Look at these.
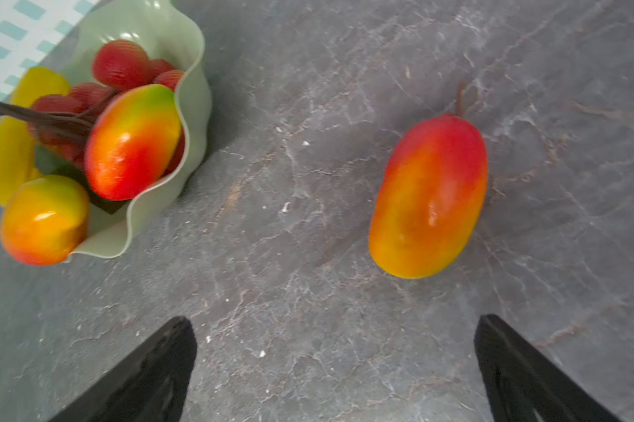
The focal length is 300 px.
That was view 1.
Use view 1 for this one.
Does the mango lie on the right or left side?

left

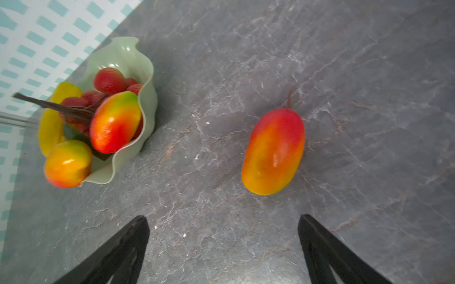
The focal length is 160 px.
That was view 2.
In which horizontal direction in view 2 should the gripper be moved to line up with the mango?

left

